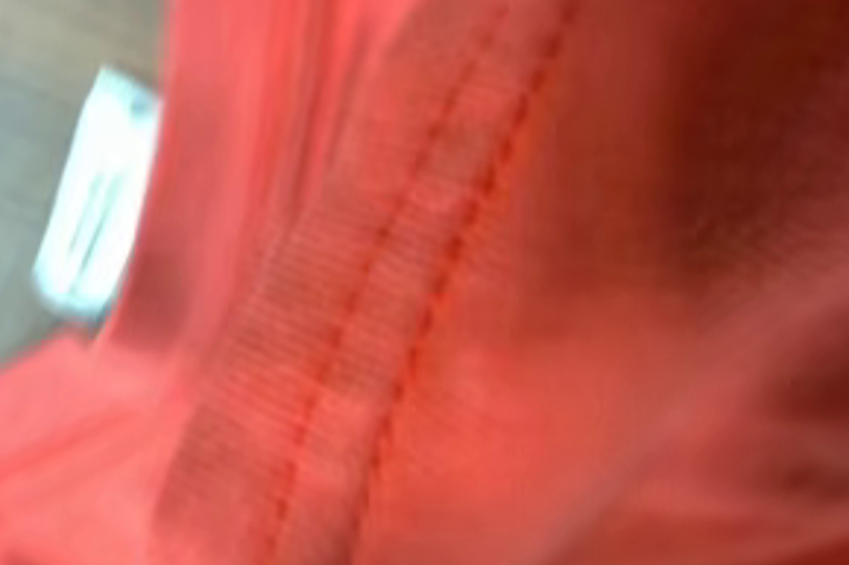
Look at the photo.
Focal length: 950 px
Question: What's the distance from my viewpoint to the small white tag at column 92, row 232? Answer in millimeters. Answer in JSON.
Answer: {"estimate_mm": 145}

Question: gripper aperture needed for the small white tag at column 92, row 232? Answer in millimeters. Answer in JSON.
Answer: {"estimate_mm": 13}

